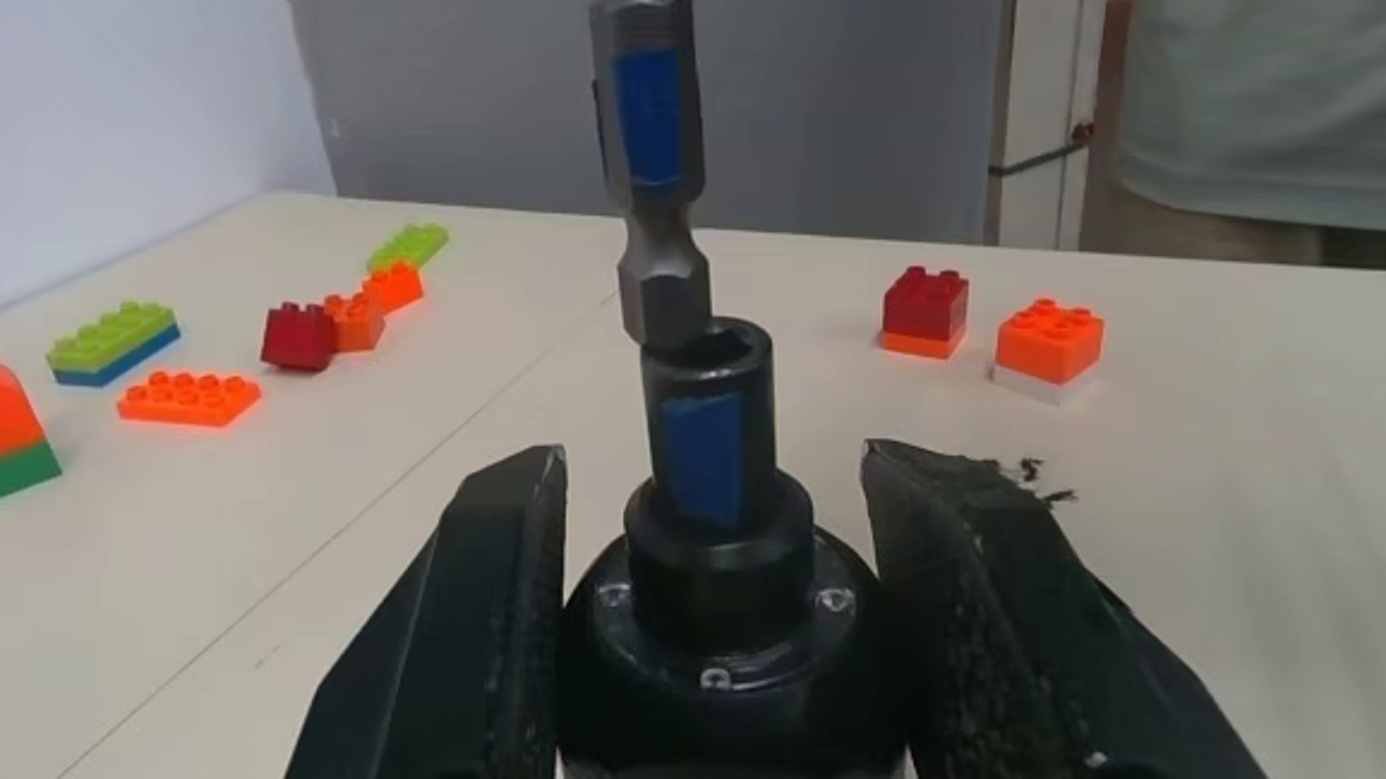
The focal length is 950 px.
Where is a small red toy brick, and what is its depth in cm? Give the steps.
Pixel: (298, 331)
Edges: (264, 331), (335, 341)
Apparent size = √((335 - 264)² + (341 - 331)²) = 72 px
Actual size ≈ 3.4 cm
Depth = focal length · actual size / apparent size = 950 · 3.4 / 72 = 44.9 cm
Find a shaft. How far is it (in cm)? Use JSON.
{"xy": [641, 13], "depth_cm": 6.9}
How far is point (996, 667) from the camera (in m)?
0.066
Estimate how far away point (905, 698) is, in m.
0.082
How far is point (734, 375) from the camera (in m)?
0.074
